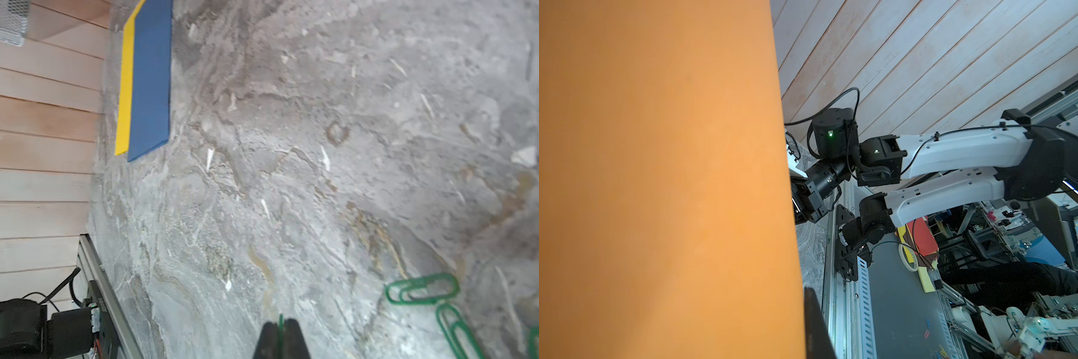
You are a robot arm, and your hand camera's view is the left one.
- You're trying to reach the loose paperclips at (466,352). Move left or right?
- My answer: right.
